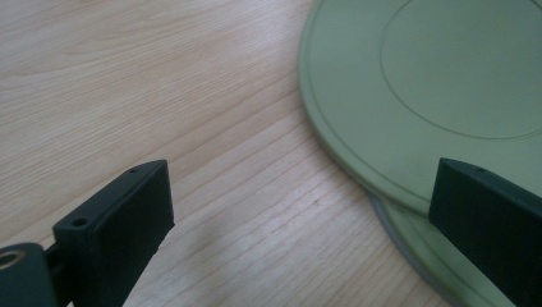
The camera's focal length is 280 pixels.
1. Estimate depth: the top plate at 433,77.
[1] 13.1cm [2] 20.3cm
[1] 13.1cm
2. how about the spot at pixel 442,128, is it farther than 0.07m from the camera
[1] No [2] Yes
[2] Yes
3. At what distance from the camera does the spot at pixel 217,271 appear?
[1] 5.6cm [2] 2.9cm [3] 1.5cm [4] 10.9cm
[4] 10.9cm
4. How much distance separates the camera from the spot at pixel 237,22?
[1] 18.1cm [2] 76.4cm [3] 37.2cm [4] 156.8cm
[1] 18.1cm
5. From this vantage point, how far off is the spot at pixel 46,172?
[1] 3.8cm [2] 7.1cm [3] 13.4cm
[3] 13.4cm
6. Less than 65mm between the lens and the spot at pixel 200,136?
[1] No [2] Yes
[1] No
